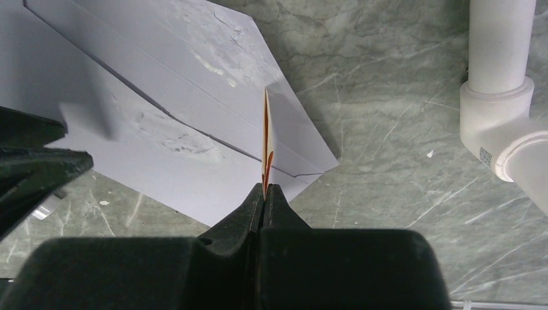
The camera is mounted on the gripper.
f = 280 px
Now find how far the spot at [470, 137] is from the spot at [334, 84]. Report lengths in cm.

about 9.1 cm

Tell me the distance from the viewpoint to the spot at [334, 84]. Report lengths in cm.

about 17.6 cm

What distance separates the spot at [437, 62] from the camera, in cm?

about 16.8 cm

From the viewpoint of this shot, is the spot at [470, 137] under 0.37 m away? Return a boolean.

true

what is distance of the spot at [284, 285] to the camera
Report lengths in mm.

about 30 mm

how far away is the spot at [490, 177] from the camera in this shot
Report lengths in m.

about 0.225 m

